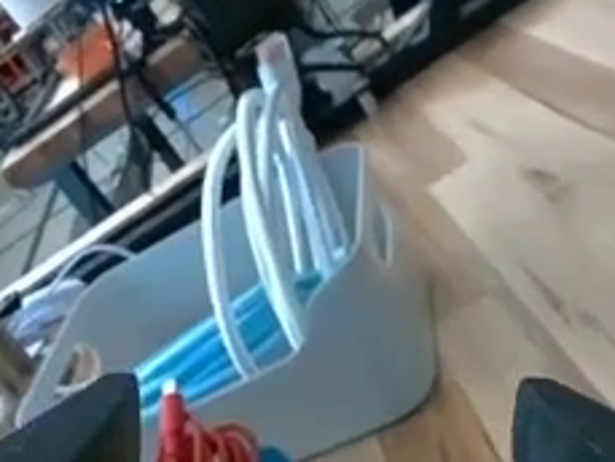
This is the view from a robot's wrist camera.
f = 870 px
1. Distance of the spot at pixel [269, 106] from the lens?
~38.6cm
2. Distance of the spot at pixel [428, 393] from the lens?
~39.2cm
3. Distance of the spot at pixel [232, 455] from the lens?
~28.6cm
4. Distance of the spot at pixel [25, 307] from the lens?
~69.3cm
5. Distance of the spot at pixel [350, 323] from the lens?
~36.2cm
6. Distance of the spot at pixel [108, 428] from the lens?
~9.0cm
